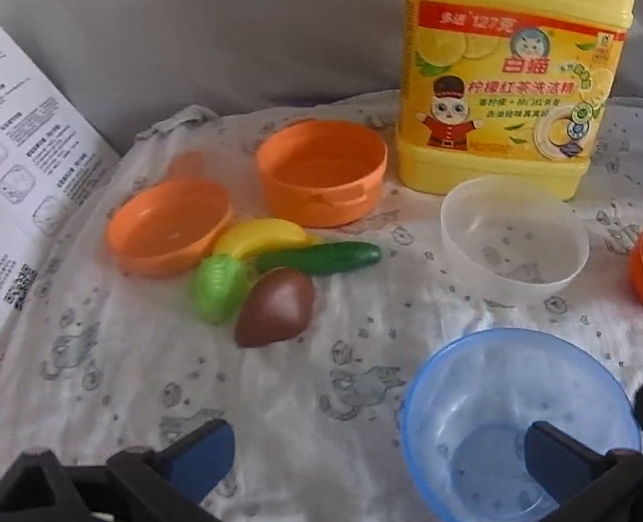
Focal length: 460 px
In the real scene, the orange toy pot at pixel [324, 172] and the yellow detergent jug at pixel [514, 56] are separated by 16.3 centimeters, point to point.
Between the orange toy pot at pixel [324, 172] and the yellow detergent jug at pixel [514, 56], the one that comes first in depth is the yellow detergent jug.
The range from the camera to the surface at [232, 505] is 19.3 centimeters.
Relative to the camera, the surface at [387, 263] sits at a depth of 28.8 centimeters.
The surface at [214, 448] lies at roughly 11.8 centimeters from the camera.
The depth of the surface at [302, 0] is 38.5 centimeters.
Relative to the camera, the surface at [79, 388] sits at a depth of 24.6 centimeters.
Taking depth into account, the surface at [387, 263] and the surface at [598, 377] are 14.7 centimeters apart.
